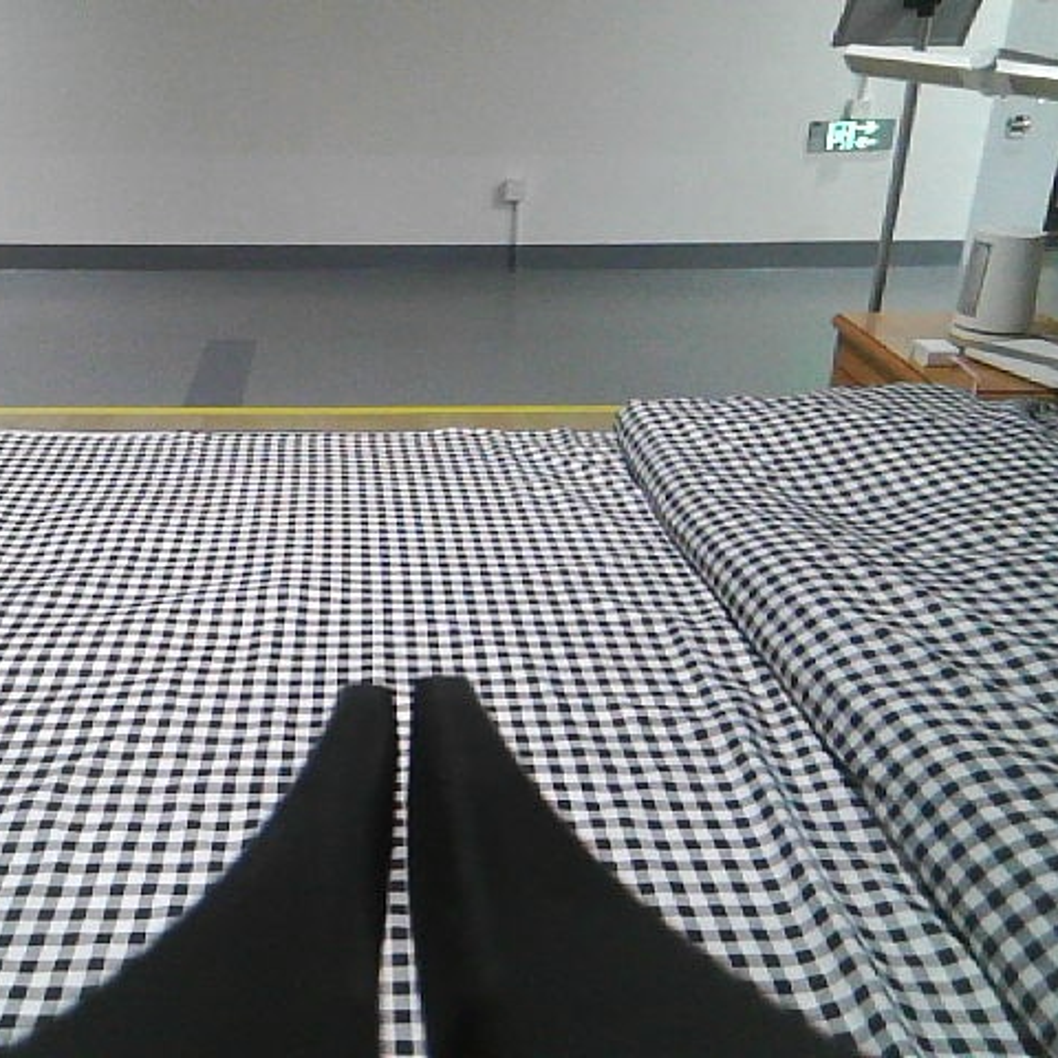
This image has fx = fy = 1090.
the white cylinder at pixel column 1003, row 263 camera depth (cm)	186
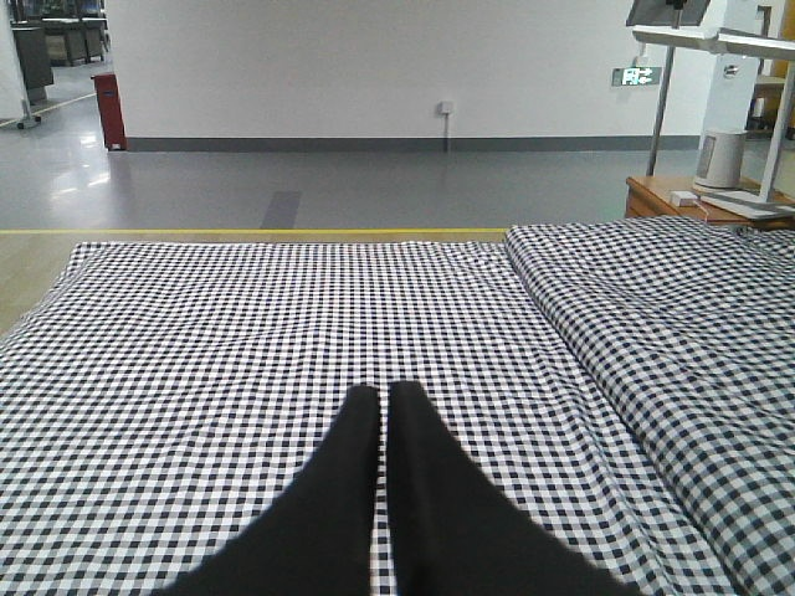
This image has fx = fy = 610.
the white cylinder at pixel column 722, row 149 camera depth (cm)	186
